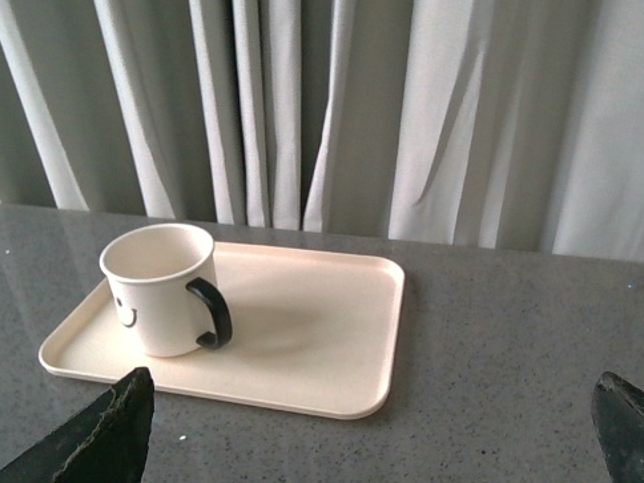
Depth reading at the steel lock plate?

I can't find the steel lock plate in this picture.

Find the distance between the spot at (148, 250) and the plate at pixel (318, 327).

172 millimetres

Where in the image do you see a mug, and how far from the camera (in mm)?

(160, 288), 416 millimetres

